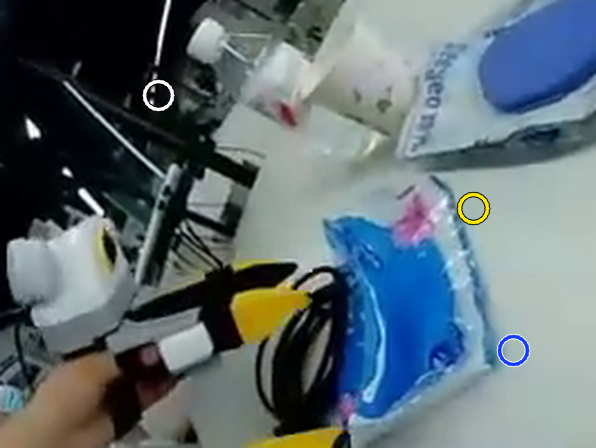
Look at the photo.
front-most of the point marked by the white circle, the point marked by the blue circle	point marked by the blue circle
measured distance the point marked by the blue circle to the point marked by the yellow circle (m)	0.09
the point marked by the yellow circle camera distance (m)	0.23
